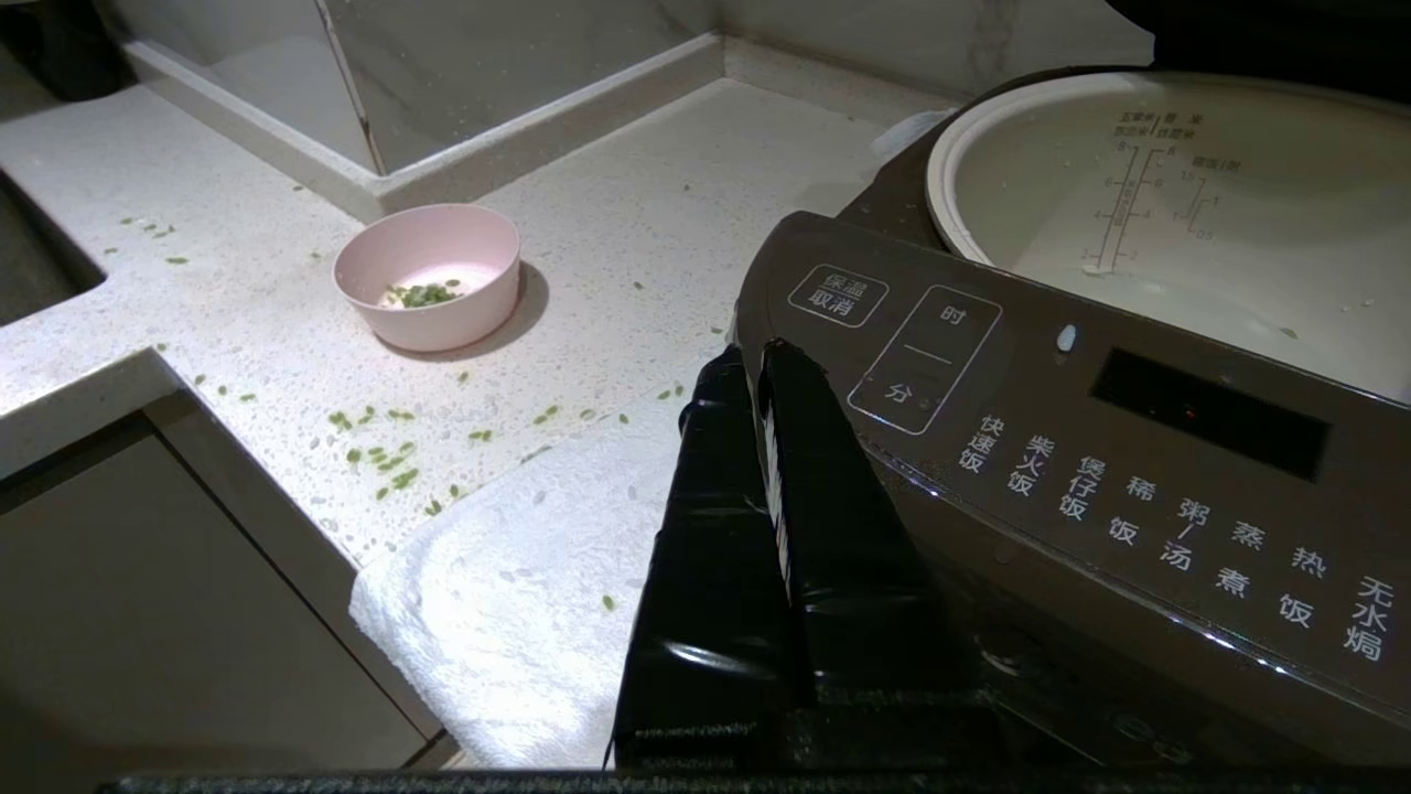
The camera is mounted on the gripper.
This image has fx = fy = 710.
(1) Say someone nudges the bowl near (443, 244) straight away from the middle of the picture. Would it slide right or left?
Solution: Left
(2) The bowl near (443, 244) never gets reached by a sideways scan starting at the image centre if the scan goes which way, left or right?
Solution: Right
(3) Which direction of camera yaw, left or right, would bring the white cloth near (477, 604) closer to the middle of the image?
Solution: Left
